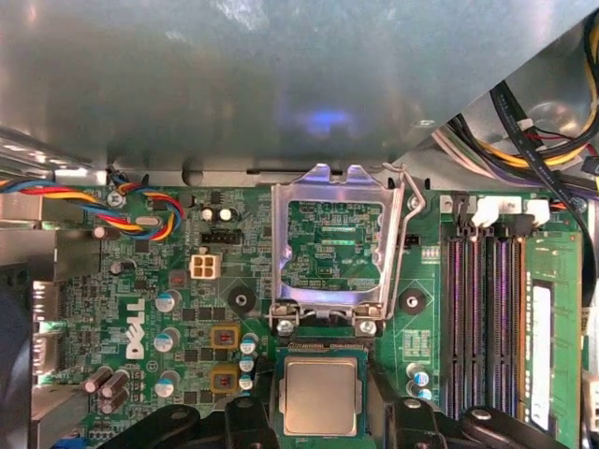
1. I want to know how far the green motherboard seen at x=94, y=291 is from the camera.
Roughly 162 mm.
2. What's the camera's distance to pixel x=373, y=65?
Roughly 64 mm.
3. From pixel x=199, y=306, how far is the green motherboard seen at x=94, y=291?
Roughly 47 mm.
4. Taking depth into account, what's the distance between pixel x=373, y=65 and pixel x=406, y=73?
Roughly 7 mm.
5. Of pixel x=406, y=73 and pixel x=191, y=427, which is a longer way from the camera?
Pixel x=191, y=427.
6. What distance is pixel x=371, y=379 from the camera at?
Roughly 142 mm.
